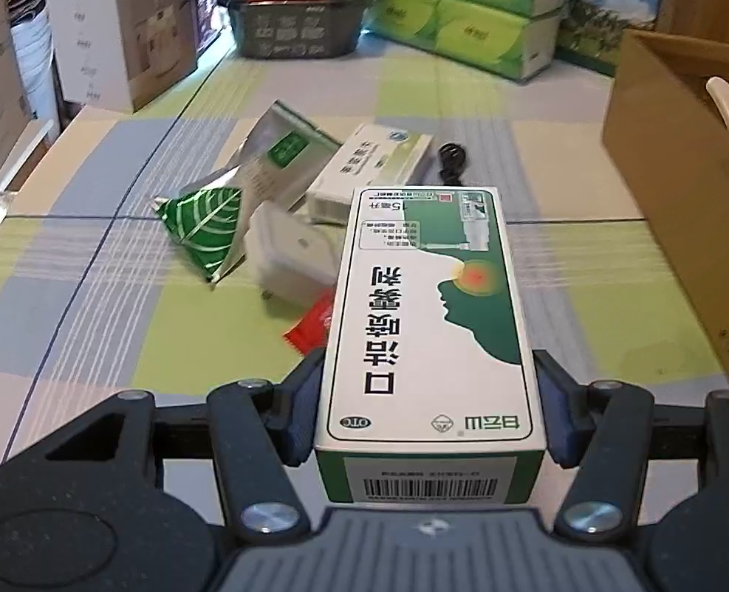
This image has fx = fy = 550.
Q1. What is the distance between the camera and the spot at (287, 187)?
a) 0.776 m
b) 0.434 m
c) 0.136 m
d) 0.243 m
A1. b) 0.434 m

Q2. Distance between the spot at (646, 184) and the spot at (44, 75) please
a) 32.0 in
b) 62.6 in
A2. b) 62.6 in

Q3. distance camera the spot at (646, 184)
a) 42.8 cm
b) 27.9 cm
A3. a) 42.8 cm

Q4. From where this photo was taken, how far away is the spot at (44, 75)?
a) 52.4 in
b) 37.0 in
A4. a) 52.4 in

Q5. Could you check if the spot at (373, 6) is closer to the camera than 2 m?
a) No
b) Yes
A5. b) Yes

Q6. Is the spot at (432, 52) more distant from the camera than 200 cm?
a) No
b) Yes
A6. a) No

